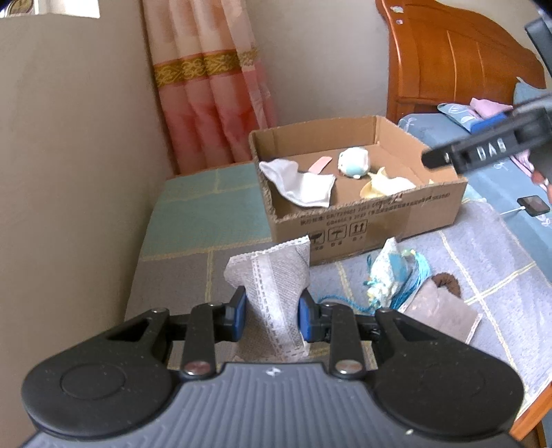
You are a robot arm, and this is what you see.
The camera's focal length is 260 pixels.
Prompt: Find the distance between the white cloth seen at column 299, row 183 and the camera.
Response: About 36.6 centimeters from the camera.

Prompt: How do the cardboard box and the pink strip compare, which is closer to the camera?
Response: The cardboard box is the nearer one.

Prompt: In terms of distance to the camera, which is greater: the blue-white plush ball or the curtain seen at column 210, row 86?
Response: The curtain is the farther one.

Prompt: Is the width of the blue-white plush ball above 10 centimeters?
Response: nope

